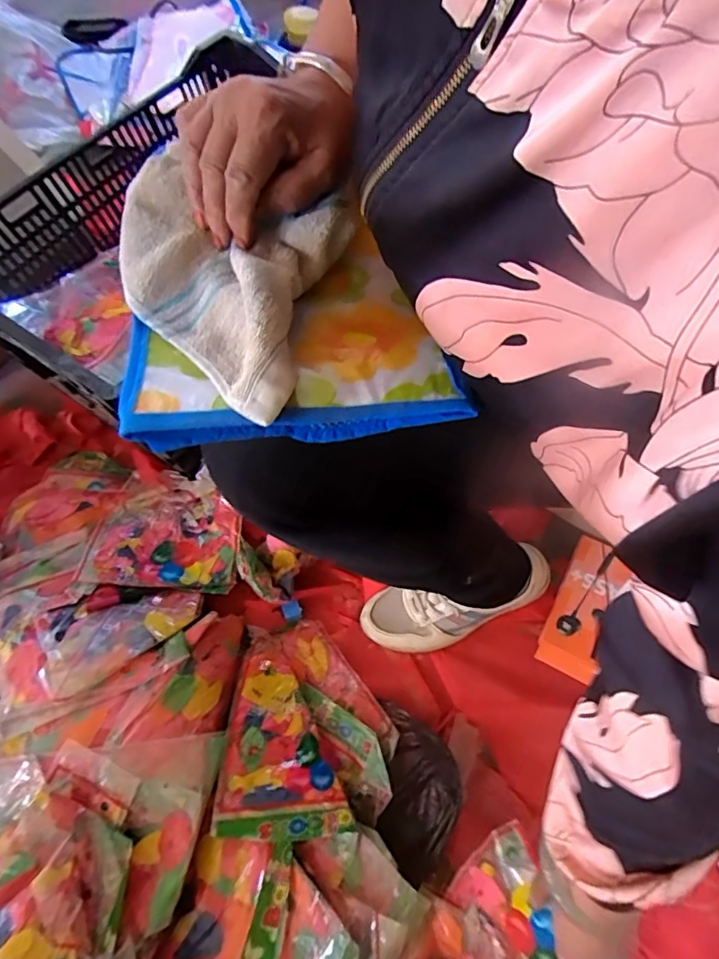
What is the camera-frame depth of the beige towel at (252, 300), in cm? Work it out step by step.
Edge pixels: (342, 194), (253, 423)
True span parallel to the image plane ≈ 14.7 cm
Span in pixels = √((342 − 253)² + (423 − 194)²) = 246 px
Focal length ≈ 520 px
Distance from the camera = focal length × true span / span in pixels = 520 × 14.7 / 246 = 31.1 cm
